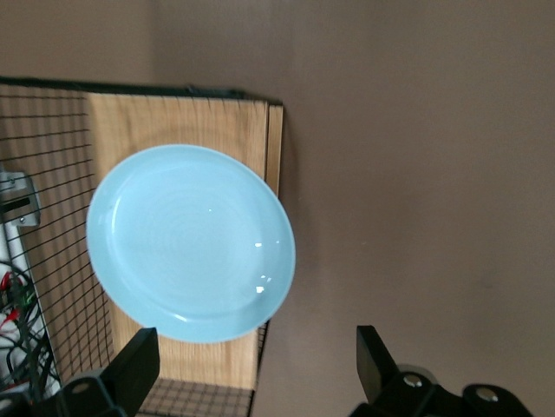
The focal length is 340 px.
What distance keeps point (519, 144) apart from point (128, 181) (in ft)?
1.458

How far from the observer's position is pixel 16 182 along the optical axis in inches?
18.65

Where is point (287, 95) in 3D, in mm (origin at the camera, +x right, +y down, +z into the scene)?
(10, -142, 417)

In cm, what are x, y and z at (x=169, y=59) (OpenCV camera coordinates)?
(-13.8, -18.8, 41.7)

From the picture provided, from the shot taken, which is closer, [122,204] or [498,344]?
[122,204]

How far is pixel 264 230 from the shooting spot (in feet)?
0.924

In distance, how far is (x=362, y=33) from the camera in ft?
1.274

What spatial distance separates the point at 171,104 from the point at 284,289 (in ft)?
0.590

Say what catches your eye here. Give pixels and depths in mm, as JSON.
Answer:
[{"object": "plate", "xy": [191, 242], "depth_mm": 292}]

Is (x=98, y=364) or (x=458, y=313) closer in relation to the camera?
(x=458, y=313)

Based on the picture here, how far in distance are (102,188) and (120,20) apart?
0.846 feet

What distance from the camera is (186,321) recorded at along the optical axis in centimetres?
31.2

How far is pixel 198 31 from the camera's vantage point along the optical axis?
404 mm

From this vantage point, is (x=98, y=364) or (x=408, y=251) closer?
(x=408, y=251)

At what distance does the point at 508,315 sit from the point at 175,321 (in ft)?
1.531

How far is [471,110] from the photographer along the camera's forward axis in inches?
15.86

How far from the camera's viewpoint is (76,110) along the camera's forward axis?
17.66 inches

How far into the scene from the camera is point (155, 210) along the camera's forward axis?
28.5cm
